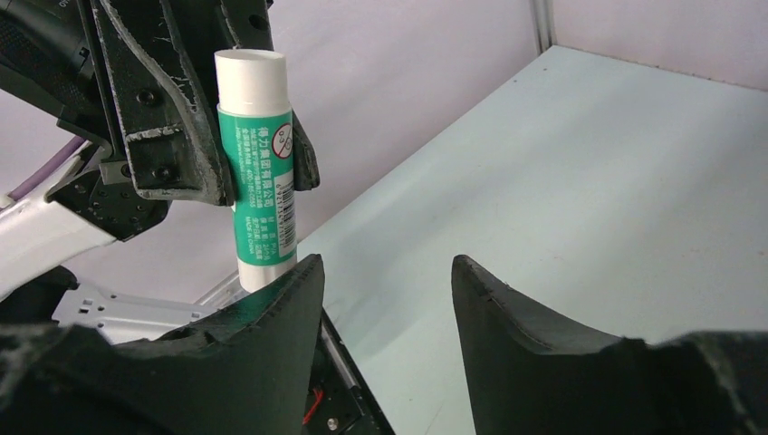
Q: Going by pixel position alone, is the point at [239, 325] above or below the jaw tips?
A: Below
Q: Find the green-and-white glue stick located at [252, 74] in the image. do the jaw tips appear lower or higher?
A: Lower
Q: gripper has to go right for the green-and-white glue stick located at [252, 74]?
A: No
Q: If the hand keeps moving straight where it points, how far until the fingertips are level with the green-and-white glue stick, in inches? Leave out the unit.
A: 0.4
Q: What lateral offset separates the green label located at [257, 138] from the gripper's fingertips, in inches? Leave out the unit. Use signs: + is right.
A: -1.4
